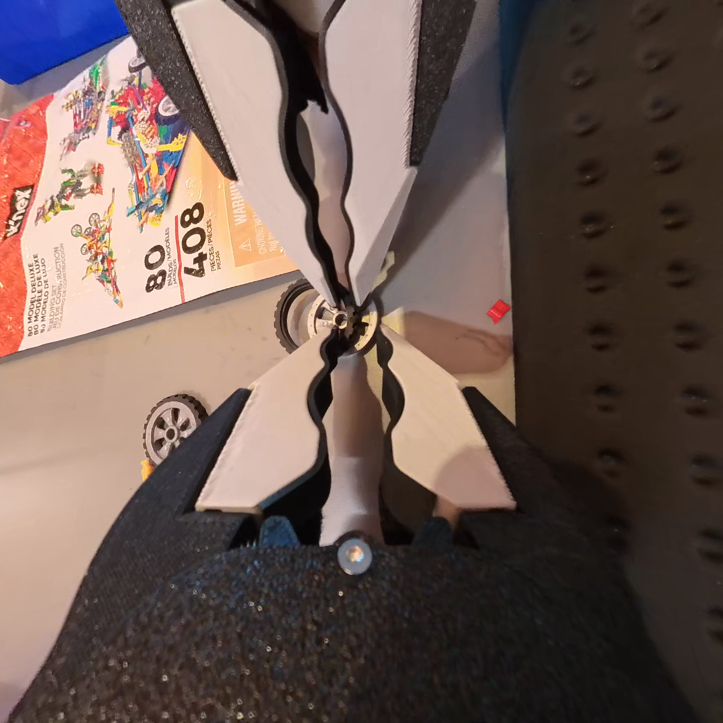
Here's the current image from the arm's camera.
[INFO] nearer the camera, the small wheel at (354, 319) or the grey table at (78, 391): the small wheel
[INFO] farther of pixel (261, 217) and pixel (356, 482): pixel (356, 482)
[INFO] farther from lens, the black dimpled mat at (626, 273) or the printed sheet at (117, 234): the printed sheet
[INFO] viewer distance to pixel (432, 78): 82 millimetres
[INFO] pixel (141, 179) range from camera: 222 millimetres
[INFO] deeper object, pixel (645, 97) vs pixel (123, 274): pixel (123, 274)
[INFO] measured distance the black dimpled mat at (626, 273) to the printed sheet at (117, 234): 303 millimetres
